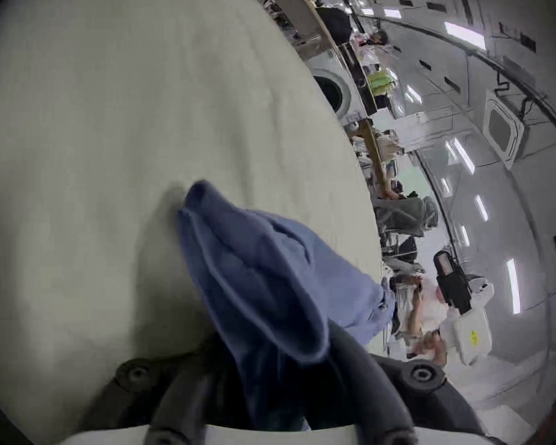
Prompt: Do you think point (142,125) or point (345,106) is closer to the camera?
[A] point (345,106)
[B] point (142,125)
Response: [B] point (142,125)

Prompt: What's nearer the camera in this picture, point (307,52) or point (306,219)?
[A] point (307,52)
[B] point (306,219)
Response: [B] point (306,219)

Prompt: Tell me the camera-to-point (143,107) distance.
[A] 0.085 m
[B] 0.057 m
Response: [A] 0.085 m

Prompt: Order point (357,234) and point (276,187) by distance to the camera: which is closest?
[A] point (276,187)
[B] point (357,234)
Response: [A] point (276,187)

